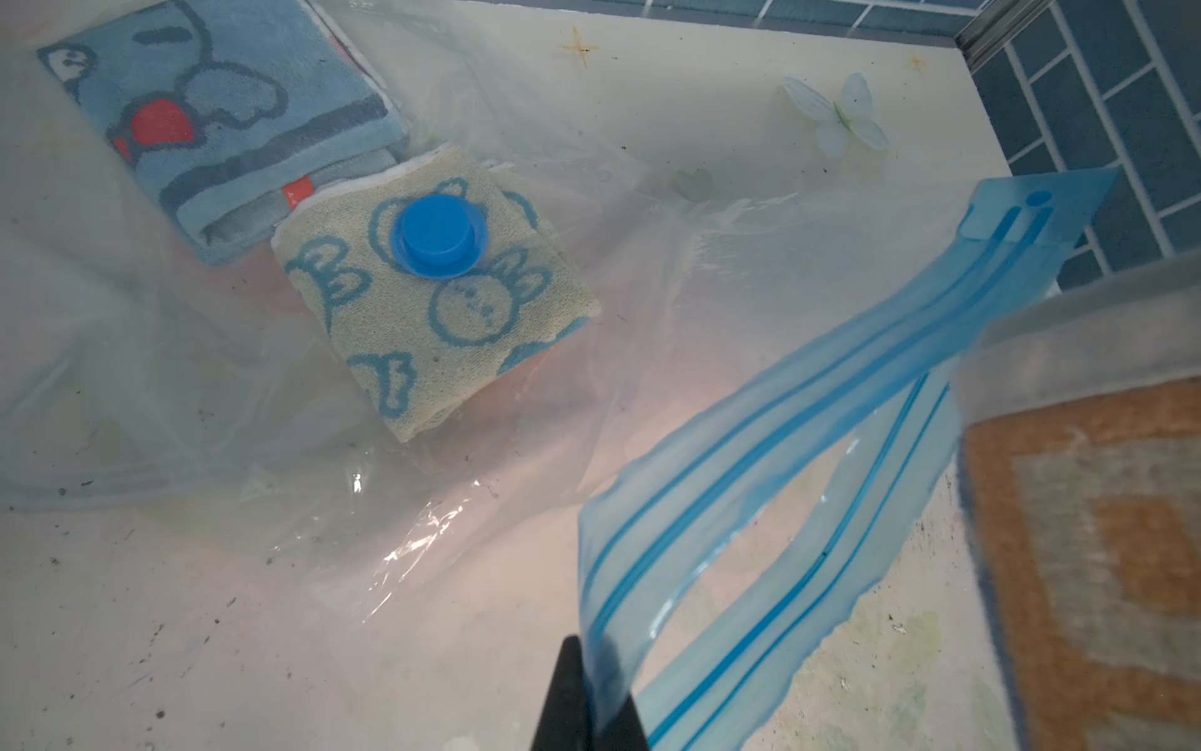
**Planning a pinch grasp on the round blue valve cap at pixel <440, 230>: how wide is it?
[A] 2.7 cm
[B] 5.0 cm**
[B] 5.0 cm

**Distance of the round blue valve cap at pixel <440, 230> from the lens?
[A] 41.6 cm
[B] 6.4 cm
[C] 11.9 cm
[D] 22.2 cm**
[D] 22.2 cm

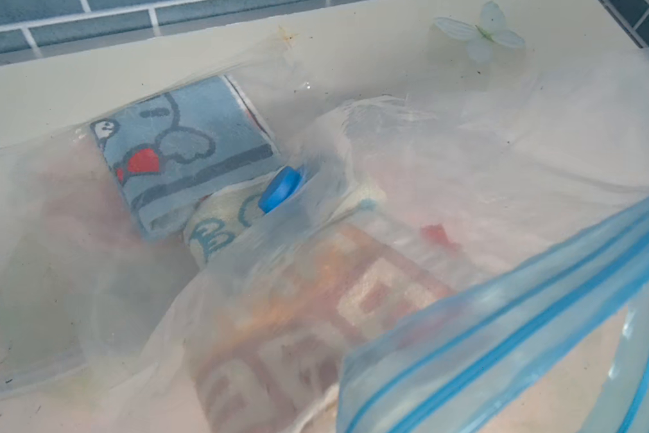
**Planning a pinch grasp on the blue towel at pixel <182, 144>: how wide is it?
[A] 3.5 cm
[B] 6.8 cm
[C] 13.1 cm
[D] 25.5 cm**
[C] 13.1 cm

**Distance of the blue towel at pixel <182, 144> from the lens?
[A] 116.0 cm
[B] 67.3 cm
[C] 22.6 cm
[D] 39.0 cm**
[D] 39.0 cm

